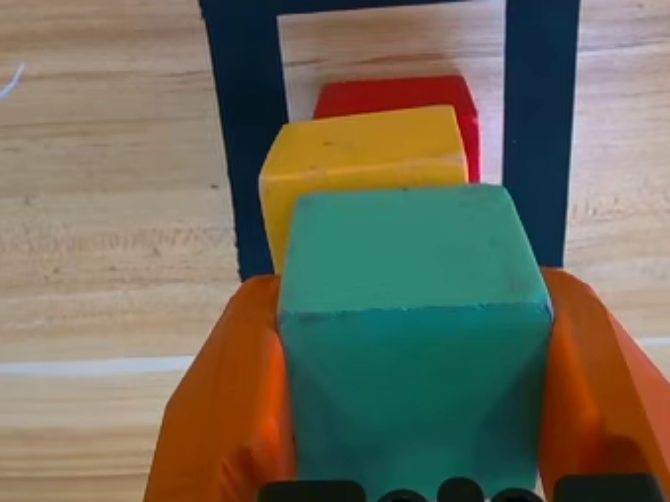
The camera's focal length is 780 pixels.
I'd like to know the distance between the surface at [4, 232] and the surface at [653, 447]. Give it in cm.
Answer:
21 cm.
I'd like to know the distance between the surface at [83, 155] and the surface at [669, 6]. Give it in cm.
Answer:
17 cm.
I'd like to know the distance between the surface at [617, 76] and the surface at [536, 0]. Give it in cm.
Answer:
3 cm.
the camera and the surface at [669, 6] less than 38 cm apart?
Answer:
Yes.
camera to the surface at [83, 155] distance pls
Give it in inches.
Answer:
9 in.
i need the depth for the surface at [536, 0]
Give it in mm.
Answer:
207 mm.
